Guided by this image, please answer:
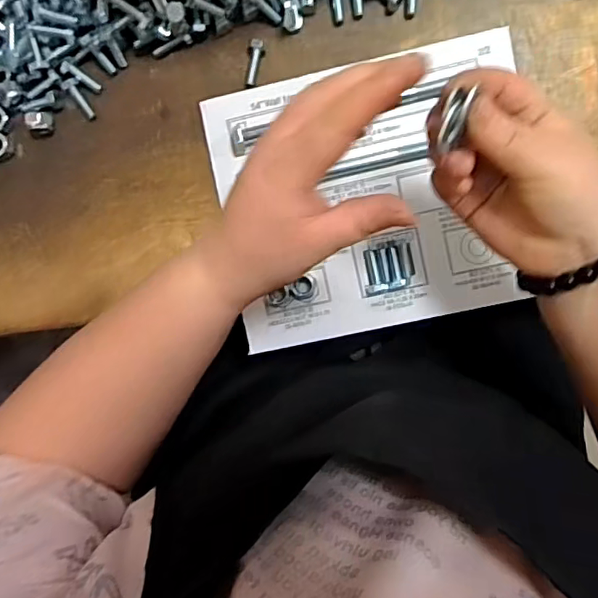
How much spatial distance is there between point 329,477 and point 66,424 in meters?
0.145

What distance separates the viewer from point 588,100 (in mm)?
374

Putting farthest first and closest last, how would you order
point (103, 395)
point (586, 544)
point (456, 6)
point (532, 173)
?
point (456, 6), point (103, 395), point (532, 173), point (586, 544)

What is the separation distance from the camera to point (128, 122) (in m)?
0.404

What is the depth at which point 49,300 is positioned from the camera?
1.383 ft

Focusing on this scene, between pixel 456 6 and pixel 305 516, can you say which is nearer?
pixel 305 516

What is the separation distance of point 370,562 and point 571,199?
18.2 cm

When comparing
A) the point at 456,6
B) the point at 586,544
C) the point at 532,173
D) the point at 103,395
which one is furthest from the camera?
the point at 456,6

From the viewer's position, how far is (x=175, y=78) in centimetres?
39.7

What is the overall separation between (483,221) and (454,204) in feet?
0.060

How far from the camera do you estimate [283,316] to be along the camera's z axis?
15.70 inches

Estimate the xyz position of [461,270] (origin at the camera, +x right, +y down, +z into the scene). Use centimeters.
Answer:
(11.7, -2.1, 38.6)

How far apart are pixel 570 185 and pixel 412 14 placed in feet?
0.680

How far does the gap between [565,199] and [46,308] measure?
37.2 cm

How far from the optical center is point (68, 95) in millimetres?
400

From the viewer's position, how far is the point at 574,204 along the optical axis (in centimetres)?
24.8

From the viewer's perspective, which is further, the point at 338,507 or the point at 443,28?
the point at 443,28

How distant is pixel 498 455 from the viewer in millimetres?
271

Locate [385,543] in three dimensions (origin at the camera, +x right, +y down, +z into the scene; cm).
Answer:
(3.4, 9.5, 20.7)

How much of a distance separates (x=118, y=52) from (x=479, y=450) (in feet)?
1.175

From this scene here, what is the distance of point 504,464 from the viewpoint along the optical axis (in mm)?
266

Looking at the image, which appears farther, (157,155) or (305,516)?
(157,155)

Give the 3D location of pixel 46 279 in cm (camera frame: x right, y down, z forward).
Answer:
(-19.8, -1.5, 41.9)
